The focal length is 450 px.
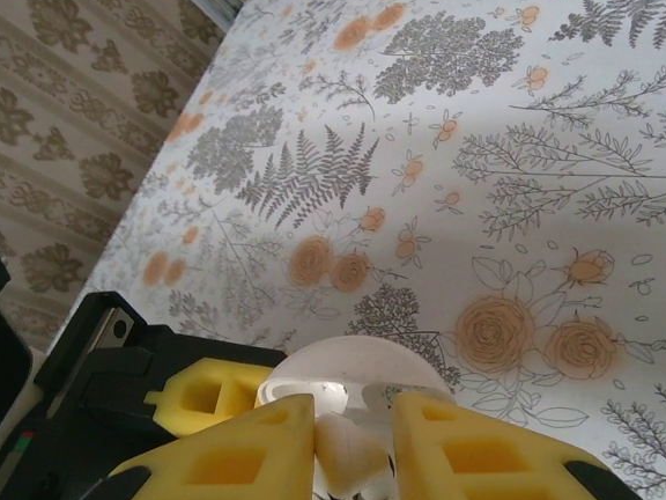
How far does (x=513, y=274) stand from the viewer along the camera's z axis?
23.1 centimetres

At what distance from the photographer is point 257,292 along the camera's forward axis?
0.352 metres

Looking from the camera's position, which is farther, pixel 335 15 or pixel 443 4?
pixel 335 15

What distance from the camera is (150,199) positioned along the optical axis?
551 millimetres

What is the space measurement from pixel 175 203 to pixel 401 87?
0.944 ft

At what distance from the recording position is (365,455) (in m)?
0.090

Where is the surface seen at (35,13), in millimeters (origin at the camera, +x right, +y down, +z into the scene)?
(-364, -289, 556)

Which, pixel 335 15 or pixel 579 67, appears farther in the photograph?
pixel 335 15

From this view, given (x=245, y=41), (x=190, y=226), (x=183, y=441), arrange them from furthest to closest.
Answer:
(x=245, y=41), (x=190, y=226), (x=183, y=441)

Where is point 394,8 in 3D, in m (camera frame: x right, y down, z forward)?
(0.056, -0.219, 0.403)

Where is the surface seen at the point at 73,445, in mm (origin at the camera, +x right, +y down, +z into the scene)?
(-68, 51, 120)

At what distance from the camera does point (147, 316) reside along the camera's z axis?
0.440 meters

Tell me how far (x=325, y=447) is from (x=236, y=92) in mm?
508

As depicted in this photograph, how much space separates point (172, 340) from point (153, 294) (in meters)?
0.341

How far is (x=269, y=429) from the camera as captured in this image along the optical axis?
7.5cm

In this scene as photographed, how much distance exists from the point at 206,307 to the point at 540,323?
0.269 meters

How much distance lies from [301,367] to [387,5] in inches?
15.81

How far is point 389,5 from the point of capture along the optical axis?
16.23 inches

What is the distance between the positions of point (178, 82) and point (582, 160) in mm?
621

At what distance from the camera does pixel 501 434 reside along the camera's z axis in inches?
2.77

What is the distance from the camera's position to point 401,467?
8.2cm

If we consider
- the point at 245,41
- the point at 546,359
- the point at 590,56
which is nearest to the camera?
the point at 546,359

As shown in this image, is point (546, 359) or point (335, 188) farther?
point (335, 188)
